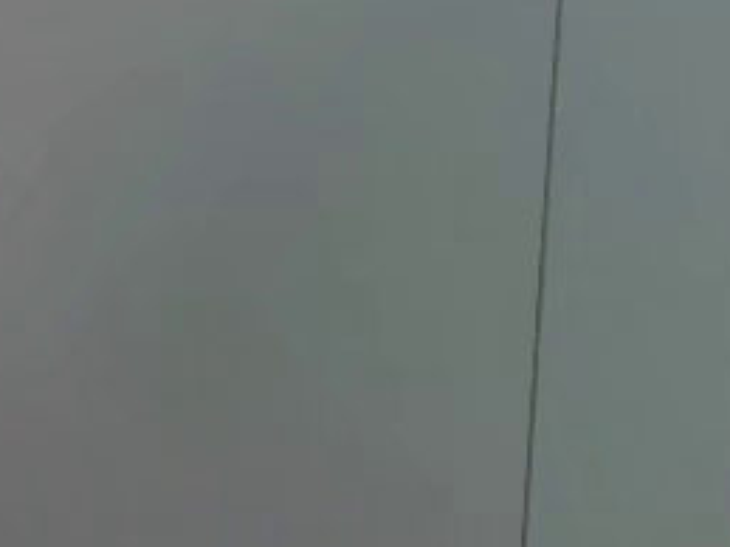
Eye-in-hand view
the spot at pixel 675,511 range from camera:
66.5 centimeters
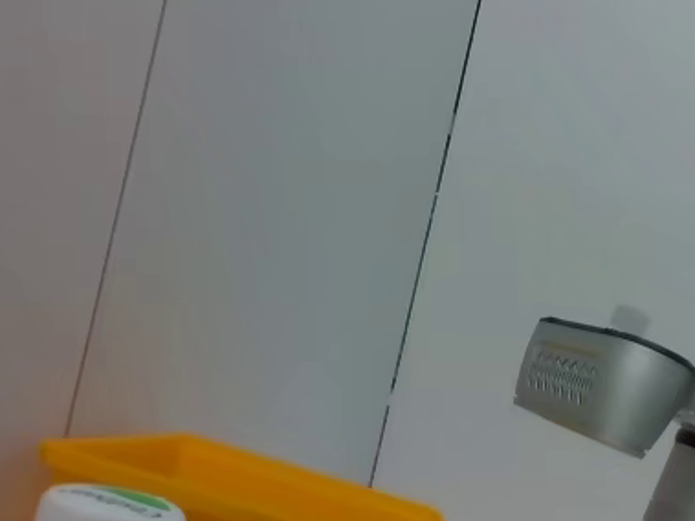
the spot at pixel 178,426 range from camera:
75.2 centimeters
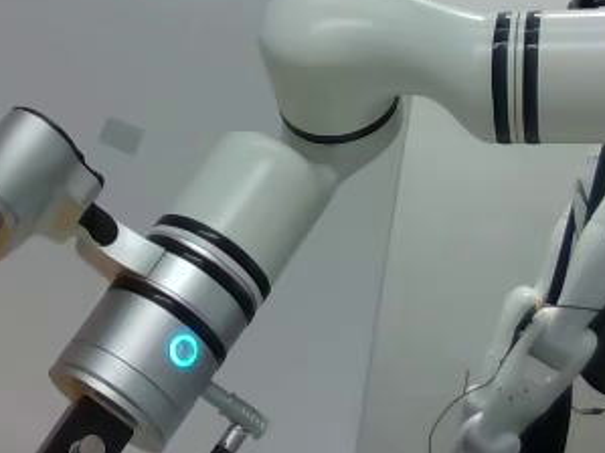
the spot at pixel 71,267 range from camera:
92.6 centimeters
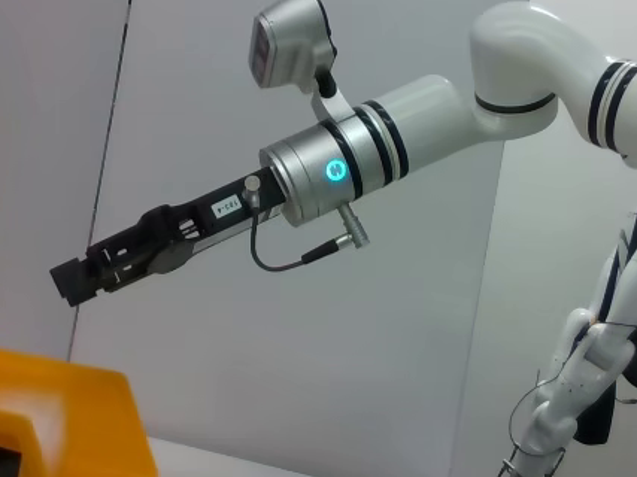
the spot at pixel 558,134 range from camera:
249.5 centimeters
